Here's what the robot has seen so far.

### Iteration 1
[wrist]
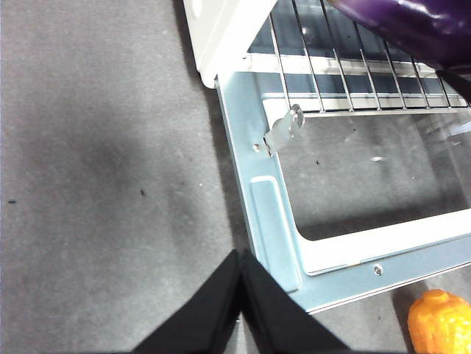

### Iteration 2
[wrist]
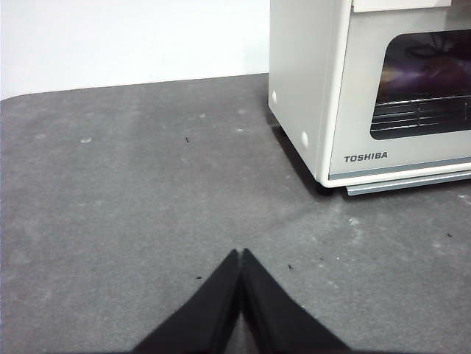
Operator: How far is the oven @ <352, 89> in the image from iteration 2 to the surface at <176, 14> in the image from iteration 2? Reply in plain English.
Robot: approx 47.8 cm
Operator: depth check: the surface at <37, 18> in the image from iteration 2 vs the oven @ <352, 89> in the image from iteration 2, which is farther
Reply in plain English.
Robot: Looks like the surface at <37, 18> in the image from iteration 2.
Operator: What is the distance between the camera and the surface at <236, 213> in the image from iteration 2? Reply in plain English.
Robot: Roughly 33.1 cm from the viewpoint.
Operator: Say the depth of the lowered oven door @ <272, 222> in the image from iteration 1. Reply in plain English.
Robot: Looks like 20.9 cm.
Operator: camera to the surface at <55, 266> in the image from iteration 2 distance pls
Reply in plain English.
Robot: Roughly 28.2 cm.
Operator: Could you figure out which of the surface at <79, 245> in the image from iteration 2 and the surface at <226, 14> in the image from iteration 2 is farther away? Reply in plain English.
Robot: Probably the surface at <226, 14> in the image from iteration 2.
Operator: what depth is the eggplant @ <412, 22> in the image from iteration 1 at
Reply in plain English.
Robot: I'd estimate 23.4 cm.
